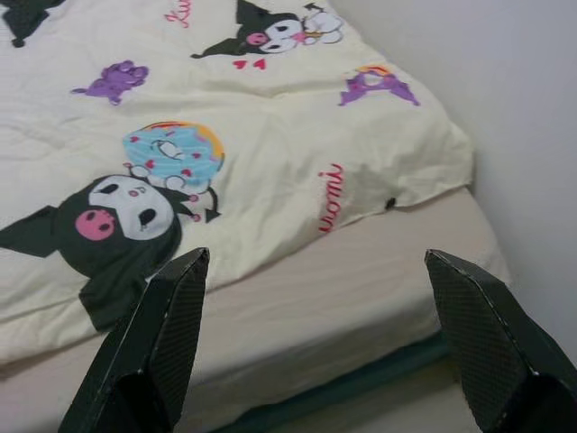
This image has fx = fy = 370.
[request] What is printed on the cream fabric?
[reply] It has cartoon characters in black hoods, purple figures, small hearts and reddish-pink lettering.
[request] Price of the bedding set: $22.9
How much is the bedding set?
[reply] $22.9
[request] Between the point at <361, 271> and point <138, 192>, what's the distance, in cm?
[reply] 29.8
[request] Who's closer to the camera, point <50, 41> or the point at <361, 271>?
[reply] point at <361, 271>
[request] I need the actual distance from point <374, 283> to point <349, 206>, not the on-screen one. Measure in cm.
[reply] 10.8
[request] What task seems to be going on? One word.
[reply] Bedmaking
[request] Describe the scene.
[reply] A cream cover with cartoon prints lies over a pale bed or mattress beside a plain light wall. Two dark gripper fingers reach in from the bottom of the view, near the edge of the bed.
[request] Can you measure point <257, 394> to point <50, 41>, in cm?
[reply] 65.0
